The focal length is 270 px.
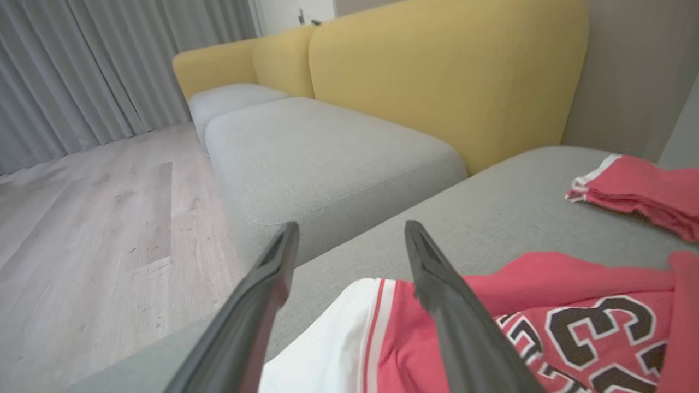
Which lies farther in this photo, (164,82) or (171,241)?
(164,82)

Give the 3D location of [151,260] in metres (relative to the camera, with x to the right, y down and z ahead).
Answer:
(-0.747, 0.195, 0.983)

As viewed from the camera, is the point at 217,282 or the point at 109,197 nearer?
the point at 217,282

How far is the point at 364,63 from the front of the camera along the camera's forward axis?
38.46 inches

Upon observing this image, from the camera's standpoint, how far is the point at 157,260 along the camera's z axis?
0.979 m

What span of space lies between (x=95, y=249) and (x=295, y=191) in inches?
44.68

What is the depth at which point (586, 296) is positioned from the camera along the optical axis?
198mm

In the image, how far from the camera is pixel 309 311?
0.271m

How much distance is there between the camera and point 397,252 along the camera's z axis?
32.9 centimetres

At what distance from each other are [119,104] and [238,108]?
222.4 centimetres

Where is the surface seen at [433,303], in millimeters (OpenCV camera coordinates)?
(25, 28, 80)

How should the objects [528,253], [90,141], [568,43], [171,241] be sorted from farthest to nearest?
[90,141] > [171,241] > [568,43] > [528,253]

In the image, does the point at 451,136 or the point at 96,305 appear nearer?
the point at 451,136

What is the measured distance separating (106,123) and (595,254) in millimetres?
3714

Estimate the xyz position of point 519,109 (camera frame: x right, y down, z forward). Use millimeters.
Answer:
(389, -228, 605)

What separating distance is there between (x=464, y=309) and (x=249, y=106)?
1.570 meters

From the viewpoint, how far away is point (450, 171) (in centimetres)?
66.3

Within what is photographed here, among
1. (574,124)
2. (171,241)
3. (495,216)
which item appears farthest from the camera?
(171,241)

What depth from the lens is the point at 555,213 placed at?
34.5 cm

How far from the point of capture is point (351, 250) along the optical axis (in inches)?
13.87

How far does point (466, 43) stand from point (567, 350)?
66.5 cm

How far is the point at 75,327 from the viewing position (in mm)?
761

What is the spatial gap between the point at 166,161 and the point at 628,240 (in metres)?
2.335
